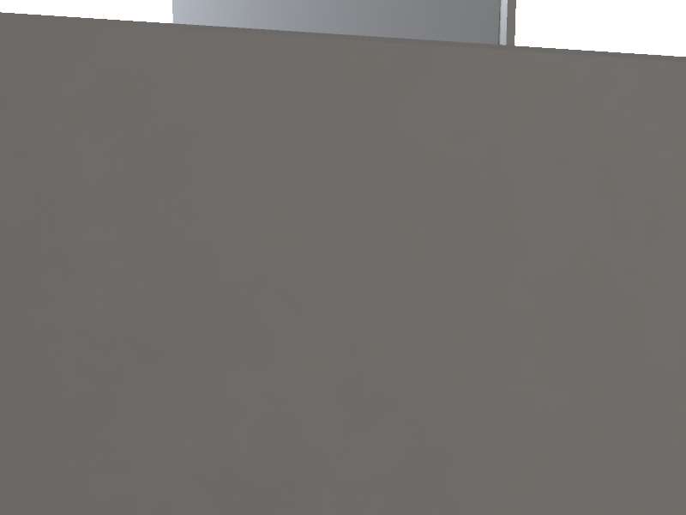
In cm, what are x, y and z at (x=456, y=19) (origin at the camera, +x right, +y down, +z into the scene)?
(8.7, -18.2, 140.7)

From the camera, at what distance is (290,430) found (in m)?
1.45

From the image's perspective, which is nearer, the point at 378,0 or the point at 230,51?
the point at 230,51

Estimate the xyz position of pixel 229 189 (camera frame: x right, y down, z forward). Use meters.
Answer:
(-0.087, -0.052, 1.411)

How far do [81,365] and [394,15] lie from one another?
380mm

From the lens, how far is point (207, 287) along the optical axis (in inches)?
56.70

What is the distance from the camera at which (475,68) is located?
4.330ft

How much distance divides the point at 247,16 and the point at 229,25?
38mm

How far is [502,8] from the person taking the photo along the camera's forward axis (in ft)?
4.45

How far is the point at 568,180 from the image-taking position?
1319 millimetres

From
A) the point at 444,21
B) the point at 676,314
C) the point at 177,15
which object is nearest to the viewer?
the point at 676,314

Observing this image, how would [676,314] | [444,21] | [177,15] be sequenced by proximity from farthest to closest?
[177,15] → [444,21] → [676,314]

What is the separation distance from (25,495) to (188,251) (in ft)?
0.91

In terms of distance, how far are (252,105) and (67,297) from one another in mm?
235

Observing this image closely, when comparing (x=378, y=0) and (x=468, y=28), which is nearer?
(x=468, y=28)

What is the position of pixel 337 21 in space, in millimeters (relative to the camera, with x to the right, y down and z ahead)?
(-5, -199, 1557)

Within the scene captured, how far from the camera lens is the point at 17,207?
4.849 ft

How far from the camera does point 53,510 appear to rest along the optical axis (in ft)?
5.07

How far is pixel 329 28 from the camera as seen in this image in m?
1.57

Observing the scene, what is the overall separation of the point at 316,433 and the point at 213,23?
485mm

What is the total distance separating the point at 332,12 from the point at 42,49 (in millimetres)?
263

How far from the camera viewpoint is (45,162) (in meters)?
1.46
